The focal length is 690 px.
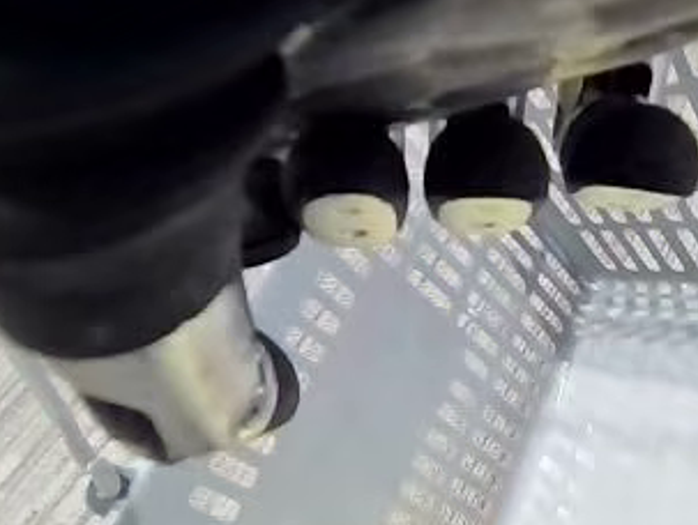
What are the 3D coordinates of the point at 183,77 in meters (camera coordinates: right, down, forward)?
(-0.013, -0.015, 0.055)

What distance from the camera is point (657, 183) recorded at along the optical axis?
0.116 metres

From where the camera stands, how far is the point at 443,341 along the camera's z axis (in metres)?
0.293

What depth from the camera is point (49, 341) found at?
70mm

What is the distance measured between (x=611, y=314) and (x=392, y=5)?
319 mm

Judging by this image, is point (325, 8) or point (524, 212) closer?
point (325, 8)

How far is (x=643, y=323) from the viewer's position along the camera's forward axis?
34.4 centimetres

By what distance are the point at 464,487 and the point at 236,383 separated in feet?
0.782

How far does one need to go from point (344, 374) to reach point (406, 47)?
190mm

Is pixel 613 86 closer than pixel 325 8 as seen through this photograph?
No

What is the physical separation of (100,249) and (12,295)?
0.035 ft

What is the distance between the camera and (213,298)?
0.073 metres

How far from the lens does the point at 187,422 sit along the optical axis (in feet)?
0.288

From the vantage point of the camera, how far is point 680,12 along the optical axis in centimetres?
6.3

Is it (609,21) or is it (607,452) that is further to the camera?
(607,452)

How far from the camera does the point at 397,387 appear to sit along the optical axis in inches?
10.78

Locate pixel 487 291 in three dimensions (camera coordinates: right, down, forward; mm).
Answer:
(62, 13, 312)

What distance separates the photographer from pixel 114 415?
86mm

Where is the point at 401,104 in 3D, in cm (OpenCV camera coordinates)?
(0.8, -2.4, 10.7)

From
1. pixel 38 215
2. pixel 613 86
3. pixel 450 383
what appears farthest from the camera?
pixel 450 383

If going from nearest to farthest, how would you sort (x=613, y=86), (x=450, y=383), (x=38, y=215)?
(x=38, y=215) < (x=613, y=86) < (x=450, y=383)

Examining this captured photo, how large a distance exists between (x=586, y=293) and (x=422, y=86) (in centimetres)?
29.8

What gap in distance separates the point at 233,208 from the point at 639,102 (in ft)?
0.267
